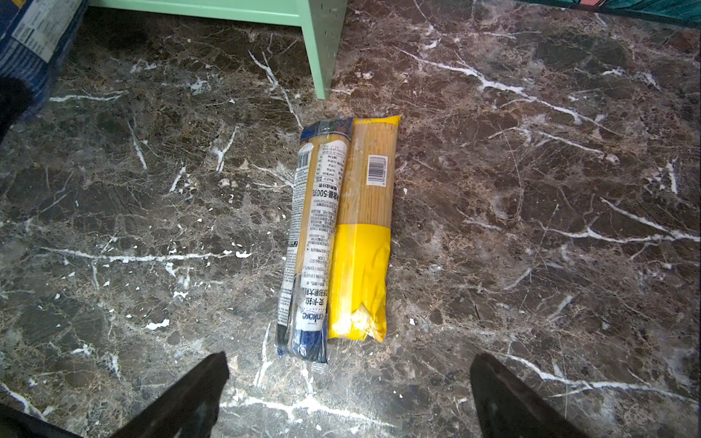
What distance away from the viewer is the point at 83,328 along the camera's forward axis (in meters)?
0.324

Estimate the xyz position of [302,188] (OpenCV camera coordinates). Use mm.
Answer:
(-56, -43, 304)

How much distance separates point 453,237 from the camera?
0.319 m

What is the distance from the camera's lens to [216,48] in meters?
0.395

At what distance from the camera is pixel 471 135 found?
0.343 metres

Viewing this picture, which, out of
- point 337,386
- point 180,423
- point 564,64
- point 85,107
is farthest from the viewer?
point 85,107

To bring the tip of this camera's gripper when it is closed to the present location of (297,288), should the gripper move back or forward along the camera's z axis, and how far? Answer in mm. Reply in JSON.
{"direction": "forward", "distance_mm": 180}

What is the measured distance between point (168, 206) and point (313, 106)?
9.78 inches

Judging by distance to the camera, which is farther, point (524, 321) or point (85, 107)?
point (85, 107)

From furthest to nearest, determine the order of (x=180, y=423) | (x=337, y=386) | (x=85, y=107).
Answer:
(x=85, y=107), (x=337, y=386), (x=180, y=423)

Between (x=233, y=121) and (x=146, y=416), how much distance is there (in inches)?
14.89

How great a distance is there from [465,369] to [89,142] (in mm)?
606

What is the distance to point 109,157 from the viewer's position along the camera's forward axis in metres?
0.369

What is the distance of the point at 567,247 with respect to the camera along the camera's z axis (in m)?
0.309

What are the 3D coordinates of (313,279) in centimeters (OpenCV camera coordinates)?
(-3.8, 5.5, 27.2)

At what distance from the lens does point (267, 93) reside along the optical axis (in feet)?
1.229

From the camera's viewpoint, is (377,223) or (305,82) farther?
(305,82)

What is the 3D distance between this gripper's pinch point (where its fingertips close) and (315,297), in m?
0.180

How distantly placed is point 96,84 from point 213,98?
20.0 centimetres

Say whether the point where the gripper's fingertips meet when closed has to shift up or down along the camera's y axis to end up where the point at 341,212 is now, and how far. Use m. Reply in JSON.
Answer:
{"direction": "up", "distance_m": 0.066}

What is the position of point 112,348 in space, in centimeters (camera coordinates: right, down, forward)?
(-30.4, 14.7, 31.7)

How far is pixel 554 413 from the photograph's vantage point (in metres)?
0.061

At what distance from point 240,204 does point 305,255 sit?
0.133 metres

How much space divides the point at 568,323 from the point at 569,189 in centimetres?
15.8

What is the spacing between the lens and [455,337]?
29.7 centimetres

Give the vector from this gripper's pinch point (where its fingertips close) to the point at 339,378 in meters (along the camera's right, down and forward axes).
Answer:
(-0.009, 0.120, 0.201)

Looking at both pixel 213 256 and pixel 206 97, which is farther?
pixel 206 97
